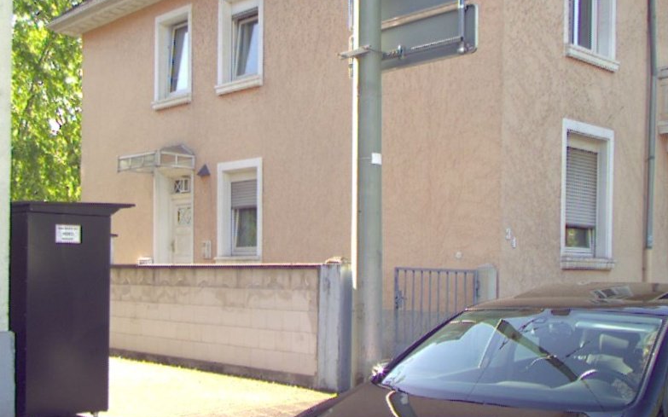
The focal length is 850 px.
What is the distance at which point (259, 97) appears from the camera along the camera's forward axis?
53.0ft

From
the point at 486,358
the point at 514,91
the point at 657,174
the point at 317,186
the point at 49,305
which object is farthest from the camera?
the point at 657,174

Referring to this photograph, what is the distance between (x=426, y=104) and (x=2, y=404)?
339 inches

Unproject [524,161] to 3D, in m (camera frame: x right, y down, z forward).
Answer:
(2.74, -0.65, 13.03)

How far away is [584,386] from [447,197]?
26.5 ft

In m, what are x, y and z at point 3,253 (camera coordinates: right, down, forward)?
(-2.79, 0.36, 6.87)

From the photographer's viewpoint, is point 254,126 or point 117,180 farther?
point 117,180

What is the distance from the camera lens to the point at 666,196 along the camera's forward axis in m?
16.6

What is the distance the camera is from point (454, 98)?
13245 millimetres

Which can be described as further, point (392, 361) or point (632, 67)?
point (632, 67)

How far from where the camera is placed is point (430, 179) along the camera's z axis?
13.5m

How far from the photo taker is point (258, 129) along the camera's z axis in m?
16.1

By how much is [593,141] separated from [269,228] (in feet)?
18.8

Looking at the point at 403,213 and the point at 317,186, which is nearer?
the point at 403,213

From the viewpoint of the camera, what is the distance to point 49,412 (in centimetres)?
711

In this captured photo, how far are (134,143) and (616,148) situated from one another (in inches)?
394

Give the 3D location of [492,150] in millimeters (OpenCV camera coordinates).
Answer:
(2240, -783, 12738)

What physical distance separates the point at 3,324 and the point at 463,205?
784cm

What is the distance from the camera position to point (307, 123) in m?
15.3

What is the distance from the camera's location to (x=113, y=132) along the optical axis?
19598 millimetres

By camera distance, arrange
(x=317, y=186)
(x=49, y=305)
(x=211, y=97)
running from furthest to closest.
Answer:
(x=211, y=97), (x=317, y=186), (x=49, y=305)

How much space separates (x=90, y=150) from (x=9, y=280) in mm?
13914

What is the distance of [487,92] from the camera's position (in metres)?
12.9
